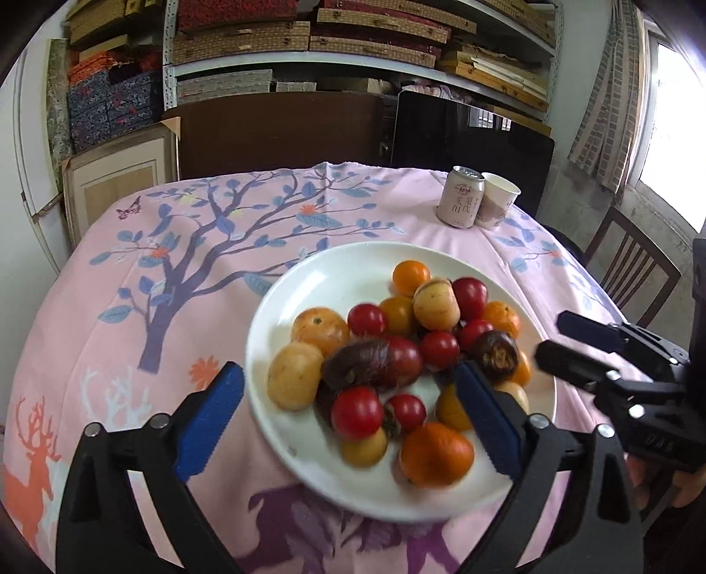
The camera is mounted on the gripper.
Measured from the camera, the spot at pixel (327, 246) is 0.334 metres away.
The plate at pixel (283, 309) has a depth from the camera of 0.216 metres.
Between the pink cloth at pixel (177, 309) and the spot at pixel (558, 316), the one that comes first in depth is the spot at pixel (558, 316).
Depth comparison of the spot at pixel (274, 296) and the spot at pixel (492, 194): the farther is the spot at pixel (492, 194).
